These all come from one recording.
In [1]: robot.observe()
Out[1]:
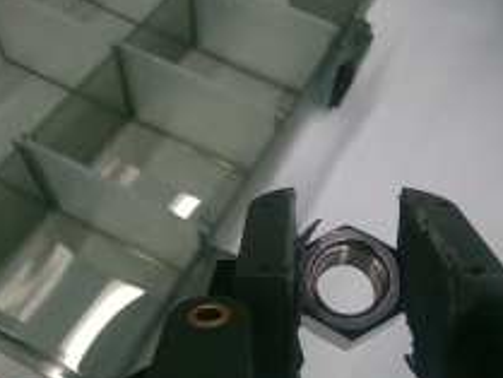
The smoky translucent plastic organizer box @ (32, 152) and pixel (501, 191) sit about 18.2 centimeters from each other.
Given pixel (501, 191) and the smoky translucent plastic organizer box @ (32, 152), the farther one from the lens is pixel (501, 191).
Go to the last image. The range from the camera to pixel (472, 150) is 22.8 centimeters.
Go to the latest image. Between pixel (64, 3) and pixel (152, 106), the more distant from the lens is pixel (64, 3).
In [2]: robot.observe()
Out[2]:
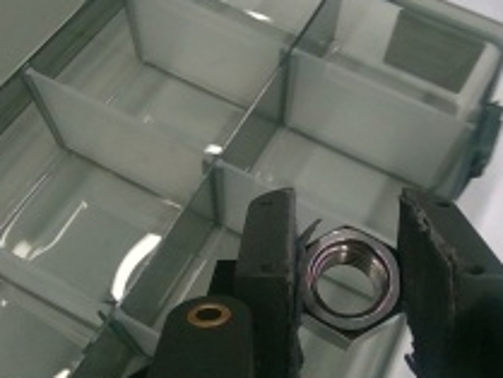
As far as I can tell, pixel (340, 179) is 19.5 centimeters from the camera.
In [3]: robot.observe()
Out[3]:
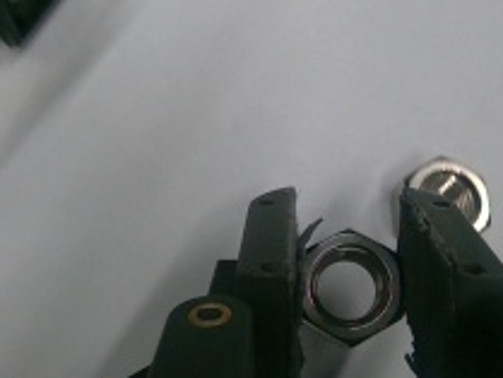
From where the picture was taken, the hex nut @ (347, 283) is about 11.0 centimeters away.
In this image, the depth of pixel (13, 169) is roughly 13.1 centimeters.
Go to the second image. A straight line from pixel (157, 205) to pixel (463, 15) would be 12.9 centimeters long.
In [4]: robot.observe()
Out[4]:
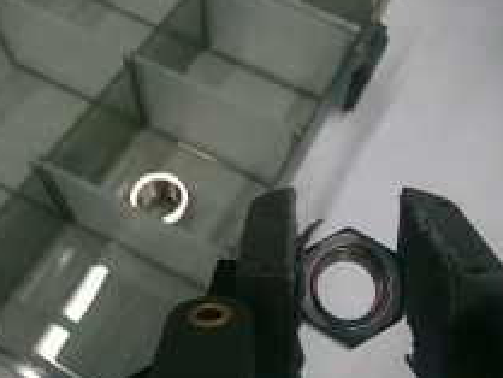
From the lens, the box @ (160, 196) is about 20.1 centimeters away.
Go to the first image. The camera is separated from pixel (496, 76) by 25.4 centimeters.
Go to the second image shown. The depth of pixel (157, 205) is 18.8 centimeters.
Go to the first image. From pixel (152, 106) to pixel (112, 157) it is 2.6 centimeters.
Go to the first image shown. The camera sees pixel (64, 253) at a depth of 18.8 centimeters.
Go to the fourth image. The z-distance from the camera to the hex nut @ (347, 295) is 18.9 centimeters.
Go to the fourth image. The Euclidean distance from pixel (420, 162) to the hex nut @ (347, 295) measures 6.9 centimeters.
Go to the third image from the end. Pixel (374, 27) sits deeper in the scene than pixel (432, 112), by 4.6 centimeters.
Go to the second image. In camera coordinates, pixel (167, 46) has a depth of 20.3 centimeters.
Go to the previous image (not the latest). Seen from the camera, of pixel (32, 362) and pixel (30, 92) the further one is pixel (30, 92).
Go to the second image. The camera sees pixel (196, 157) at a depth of 15.6 centimeters.
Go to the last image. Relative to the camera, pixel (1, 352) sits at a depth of 13.7 centimeters.
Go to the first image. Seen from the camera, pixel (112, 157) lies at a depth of 21.1 centimeters.
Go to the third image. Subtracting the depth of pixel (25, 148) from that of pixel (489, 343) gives -6.5 centimeters.
